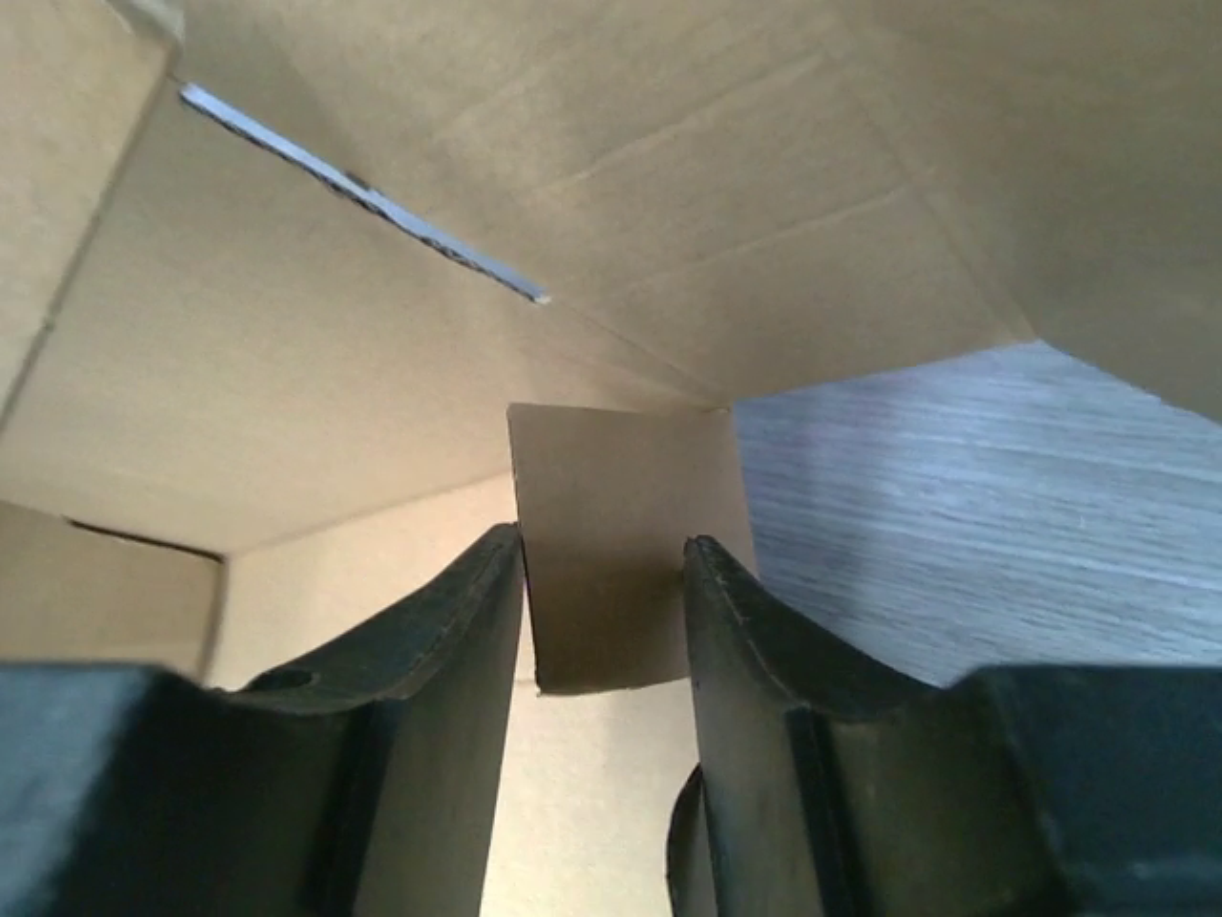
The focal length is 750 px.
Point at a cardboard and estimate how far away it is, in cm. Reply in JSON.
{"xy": [617, 488], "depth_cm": 15.8}
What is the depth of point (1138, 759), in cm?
3.2
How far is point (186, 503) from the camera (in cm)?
24.7
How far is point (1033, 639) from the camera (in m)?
0.188
